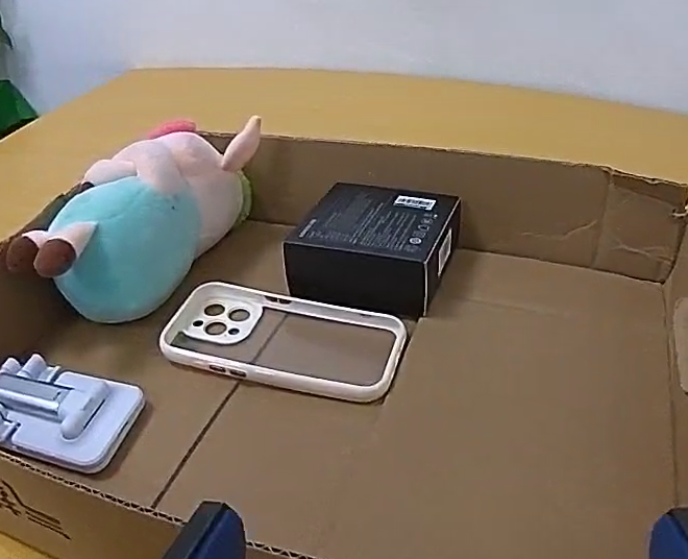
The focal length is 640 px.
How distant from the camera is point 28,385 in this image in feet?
1.14

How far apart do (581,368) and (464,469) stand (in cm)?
11.0

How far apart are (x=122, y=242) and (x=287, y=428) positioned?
0.15 m

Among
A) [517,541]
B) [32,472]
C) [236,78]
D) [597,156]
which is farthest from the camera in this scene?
[236,78]

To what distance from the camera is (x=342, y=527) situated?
28.9 centimetres

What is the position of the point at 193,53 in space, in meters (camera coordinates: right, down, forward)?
(-0.271, -0.393, 1.054)

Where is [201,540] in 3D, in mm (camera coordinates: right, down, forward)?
(-25, 42, 99)

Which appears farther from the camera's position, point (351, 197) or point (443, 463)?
point (351, 197)

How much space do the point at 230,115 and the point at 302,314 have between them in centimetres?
46.7

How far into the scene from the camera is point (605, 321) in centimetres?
40.7

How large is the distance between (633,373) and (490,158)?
0.624 ft

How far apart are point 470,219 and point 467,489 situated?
23.7 centimetres

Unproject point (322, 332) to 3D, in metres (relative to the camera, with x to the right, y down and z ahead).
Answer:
(-0.014, 0.034, 0.415)

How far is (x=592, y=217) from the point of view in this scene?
450 millimetres

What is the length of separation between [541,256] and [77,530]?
374mm

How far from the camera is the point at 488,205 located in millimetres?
474

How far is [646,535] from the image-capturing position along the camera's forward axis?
0.875 ft

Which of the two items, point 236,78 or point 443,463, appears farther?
point 236,78

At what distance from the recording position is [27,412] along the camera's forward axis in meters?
0.34

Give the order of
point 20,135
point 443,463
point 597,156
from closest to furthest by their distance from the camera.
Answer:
point 443,463, point 597,156, point 20,135

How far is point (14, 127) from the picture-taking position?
4.100ft

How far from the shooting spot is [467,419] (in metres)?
0.34
